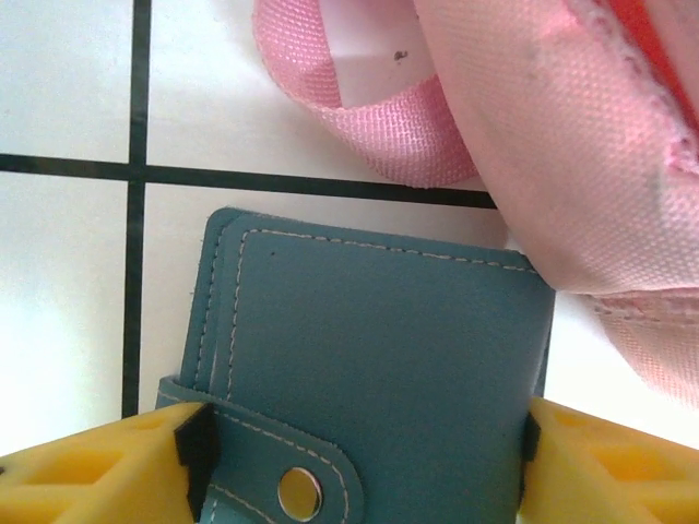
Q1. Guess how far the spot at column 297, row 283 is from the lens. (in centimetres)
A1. Approx. 8.4 centimeters.

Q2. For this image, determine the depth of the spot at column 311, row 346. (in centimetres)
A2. Approx. 8.3 centimeters.

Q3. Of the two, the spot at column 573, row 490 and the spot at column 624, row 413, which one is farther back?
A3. The spot at column 624, row 413.

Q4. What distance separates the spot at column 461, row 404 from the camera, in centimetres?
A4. Approx. 8.0 centimeters.

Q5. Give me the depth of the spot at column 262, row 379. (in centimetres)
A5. Approx. 8.4 centimeters.

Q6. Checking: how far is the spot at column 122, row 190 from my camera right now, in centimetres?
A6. Approx. 9.7 centimeters.

